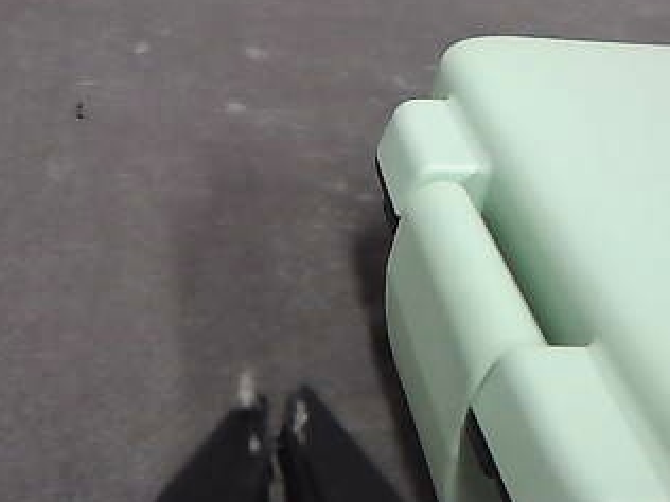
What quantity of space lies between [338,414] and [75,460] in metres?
0.080

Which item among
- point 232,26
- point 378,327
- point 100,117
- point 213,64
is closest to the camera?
point 378,327

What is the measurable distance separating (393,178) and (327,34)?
0.280 m

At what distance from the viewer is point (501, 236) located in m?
0.270

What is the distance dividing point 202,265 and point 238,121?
0.121 metres

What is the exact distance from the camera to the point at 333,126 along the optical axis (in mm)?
466

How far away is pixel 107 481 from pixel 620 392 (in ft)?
0.466

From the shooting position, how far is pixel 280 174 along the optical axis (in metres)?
0.420

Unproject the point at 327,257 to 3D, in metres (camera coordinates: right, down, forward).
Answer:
(-0.003, 0.002, 0.374)

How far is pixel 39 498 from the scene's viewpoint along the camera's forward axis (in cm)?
26.1

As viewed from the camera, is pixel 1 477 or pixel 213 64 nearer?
pixel 1 477

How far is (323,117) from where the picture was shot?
18.62 inches

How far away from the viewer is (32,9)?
1.769 ft

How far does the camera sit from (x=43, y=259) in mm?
347

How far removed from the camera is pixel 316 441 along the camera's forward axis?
0.114 m

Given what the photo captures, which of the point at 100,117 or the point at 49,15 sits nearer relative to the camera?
the point at 100,117

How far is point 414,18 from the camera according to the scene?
1.980 ft

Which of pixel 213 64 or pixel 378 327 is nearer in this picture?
pixel 378 327

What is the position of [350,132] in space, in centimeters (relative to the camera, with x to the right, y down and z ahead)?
(0.8, -5.8, 46.4)

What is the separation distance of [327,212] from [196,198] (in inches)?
2.17

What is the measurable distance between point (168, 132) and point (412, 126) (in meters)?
0.170

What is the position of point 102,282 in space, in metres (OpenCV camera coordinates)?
(-0.083, 0.011, 0.340)

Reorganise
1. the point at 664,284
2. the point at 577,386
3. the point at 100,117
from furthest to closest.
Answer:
the point at 100,117 > the point at 664,284 > the point at 577,386
